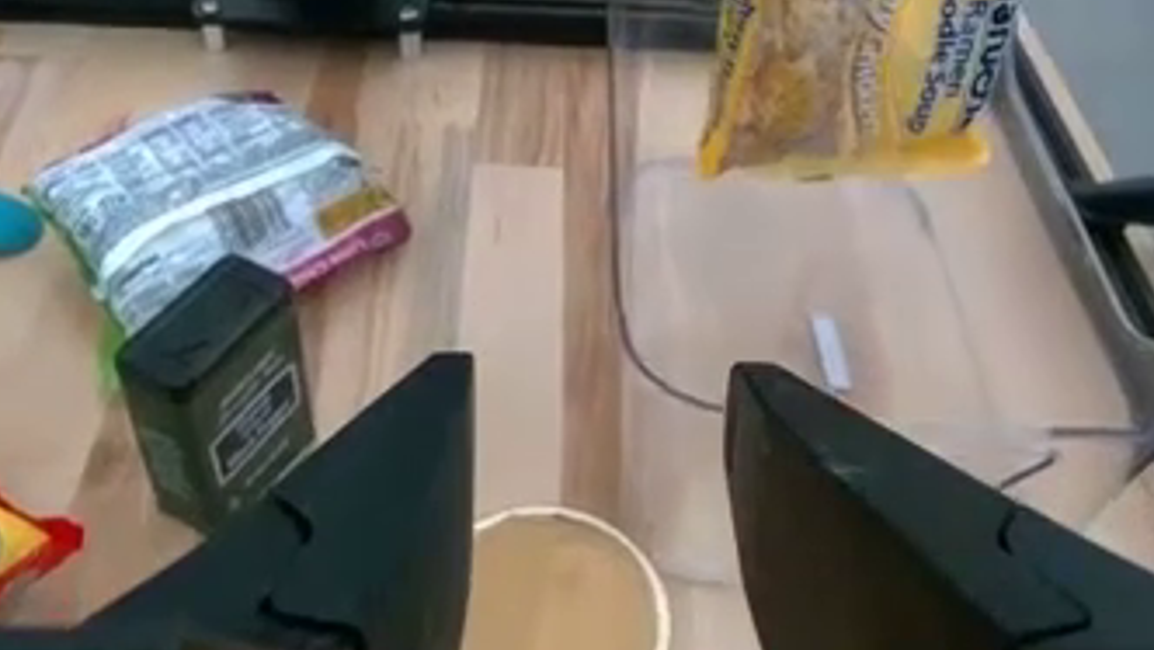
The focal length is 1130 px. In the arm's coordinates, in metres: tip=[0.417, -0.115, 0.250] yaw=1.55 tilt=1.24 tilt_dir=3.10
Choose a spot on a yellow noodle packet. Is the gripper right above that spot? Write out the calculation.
Yellow noodle packet: pixel (877, 19)
Where the gripper would land: below the image
Offset right in the image ≈ 0.123 m
Offset up in the image ≈ 0.266 m
Image right, in the arm's axes = (cos(yaw), sin(yaw)) = (cos(1.55), sin(1.55)) = (0.021, 1.000)
Image up, in the arm's axes = (-sin(yaw), cos(yaw)) = (-1.000, 0.021)
Move = offset right × image right + offset up × image up = 0.123 × (0.021, 1.000) + 0.266 × (-1.000, 0.021) = (-0.263, 0.129) m
New position = tip + move = (0.417, -0.115) + (-0.263, 0.129) = (0.154, 0.014) m
Length of the move = √((-0.263)² + 0.129²) = 0.293 m
Lined up (within 0.02 m)? 0.293 ≥ 0.02, so no
